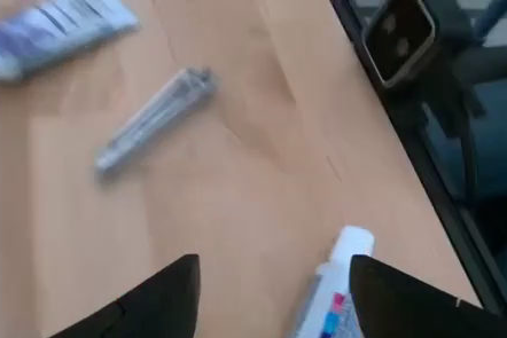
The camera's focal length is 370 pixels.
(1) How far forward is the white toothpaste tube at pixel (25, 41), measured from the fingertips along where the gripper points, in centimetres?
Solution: 9.6 centimeters
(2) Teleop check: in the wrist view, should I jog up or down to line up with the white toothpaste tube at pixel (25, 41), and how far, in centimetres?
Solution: 7.1 centimeters up
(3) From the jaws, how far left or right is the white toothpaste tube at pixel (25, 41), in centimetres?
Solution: 11.5 centimeters to the left
